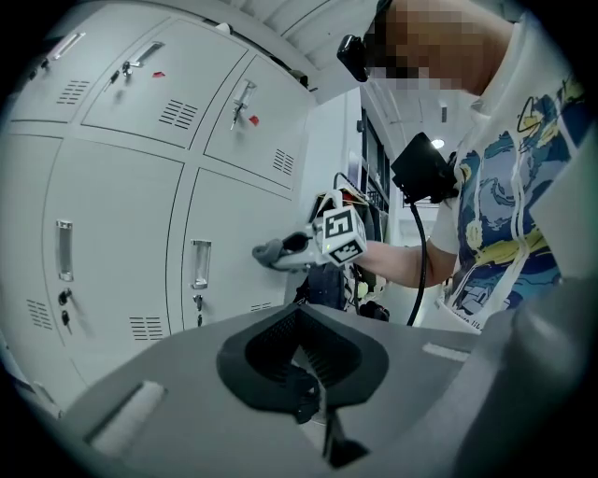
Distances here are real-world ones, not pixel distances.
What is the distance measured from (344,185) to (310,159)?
0.358 m

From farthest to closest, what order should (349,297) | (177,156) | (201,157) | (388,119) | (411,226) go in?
(411,226), (388,119), (349,297), (201,157), (177,156)

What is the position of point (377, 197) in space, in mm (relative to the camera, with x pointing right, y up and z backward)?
(2008, 1022, -3317)

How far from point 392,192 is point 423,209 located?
4.277 feet

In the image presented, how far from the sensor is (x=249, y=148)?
0.313m

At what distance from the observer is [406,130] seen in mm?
3219

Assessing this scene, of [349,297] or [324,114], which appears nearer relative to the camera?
[349,297]

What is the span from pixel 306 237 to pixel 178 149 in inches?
12.92

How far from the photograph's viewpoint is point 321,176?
1.214m

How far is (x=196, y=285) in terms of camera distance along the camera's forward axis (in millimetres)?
260

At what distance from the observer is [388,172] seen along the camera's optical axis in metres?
4.367

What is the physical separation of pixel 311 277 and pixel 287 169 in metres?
0.614

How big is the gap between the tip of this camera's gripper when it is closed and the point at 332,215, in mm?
194

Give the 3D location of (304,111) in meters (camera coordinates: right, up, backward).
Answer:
(0.018, 0.466, -0.422)

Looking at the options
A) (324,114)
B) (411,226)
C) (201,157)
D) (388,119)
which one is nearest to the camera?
(201,157)

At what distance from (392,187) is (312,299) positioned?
5244 millimetres

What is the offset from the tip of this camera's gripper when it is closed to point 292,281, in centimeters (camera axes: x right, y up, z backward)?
(-5.7, -28.8, -93.8)

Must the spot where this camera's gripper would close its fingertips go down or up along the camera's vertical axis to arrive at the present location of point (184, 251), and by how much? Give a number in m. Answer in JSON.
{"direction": "up", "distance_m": 0.023}

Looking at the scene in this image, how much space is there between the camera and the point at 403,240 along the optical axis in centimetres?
457.1

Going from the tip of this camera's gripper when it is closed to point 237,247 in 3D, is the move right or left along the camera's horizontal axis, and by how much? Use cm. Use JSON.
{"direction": "left", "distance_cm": 15.5}

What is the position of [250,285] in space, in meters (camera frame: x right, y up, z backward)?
(-0.129, -0.129, -0.354)

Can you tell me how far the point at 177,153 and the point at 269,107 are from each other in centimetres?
29.5

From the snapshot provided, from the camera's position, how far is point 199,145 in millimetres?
231

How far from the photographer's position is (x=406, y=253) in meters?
0.292

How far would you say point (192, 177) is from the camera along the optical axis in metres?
0.234

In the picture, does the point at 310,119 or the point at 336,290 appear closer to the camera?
the point at 310,119
